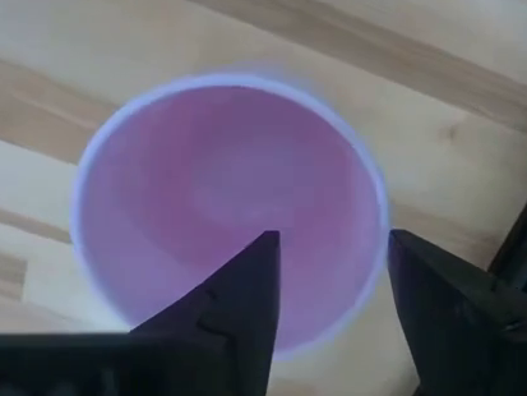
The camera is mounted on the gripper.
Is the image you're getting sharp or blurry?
The image is rather blurry, with soft edges throughout.

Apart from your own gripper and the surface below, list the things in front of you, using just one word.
Container

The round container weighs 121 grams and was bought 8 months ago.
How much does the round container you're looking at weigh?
It weighs 121 grams.

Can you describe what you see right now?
I see a round pink-purple container from above on a light wooden surface, with my dark gripper fingers reaching in at the bottom of the view.

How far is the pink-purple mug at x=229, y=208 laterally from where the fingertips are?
Left: 40 mm.

